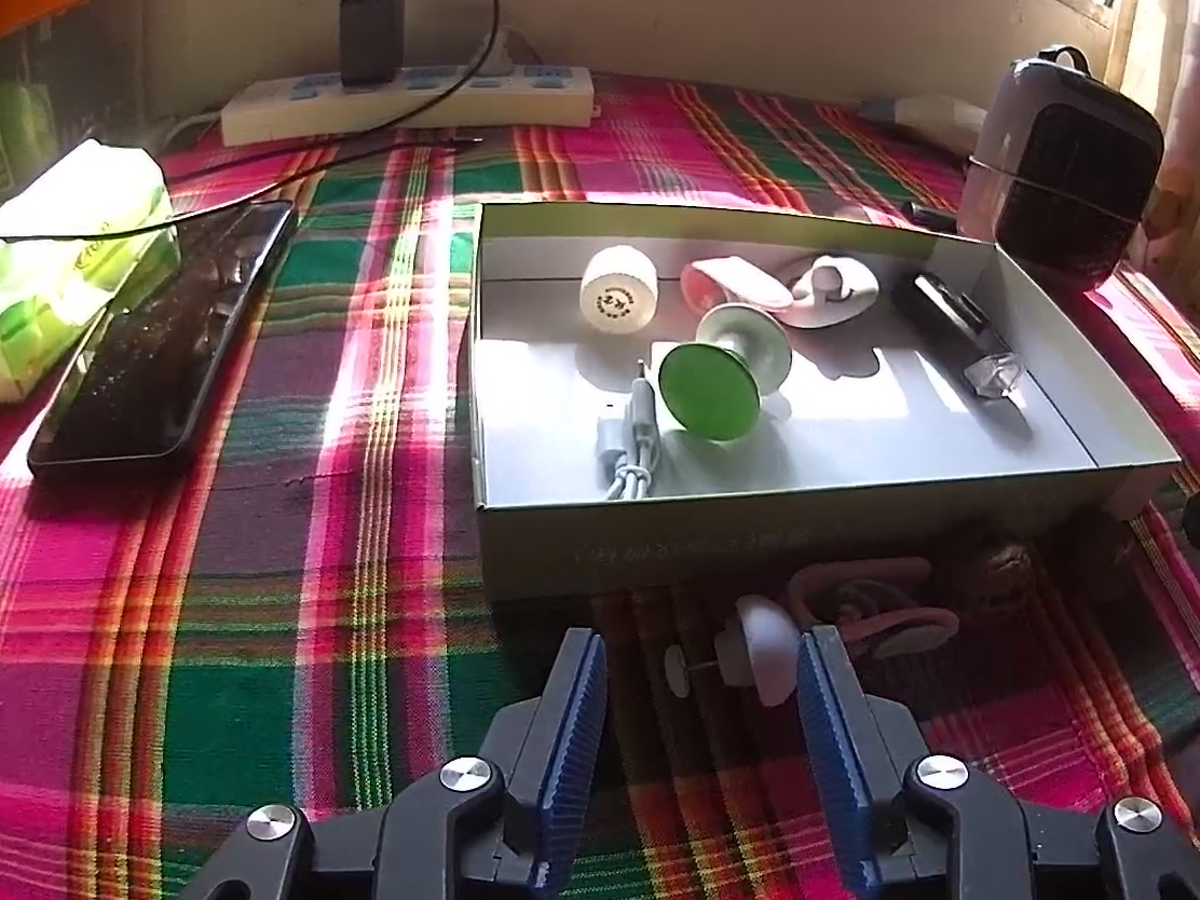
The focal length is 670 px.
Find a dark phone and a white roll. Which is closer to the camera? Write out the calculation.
Dark phone: pixel (134, 393), depth ≈ 16.2 cm
White roll: pixel (619, 286), depth ≈ 22.0 cm
Comparison: 16.2 < 22.0
Closer: dark phone
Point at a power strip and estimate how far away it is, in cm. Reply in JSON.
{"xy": [313, 106], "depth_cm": 32.3}
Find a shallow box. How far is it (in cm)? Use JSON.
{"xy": [871, 457], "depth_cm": 22.1}
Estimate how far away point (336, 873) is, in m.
0.061
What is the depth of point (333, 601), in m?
0.148
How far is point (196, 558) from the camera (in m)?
0.144
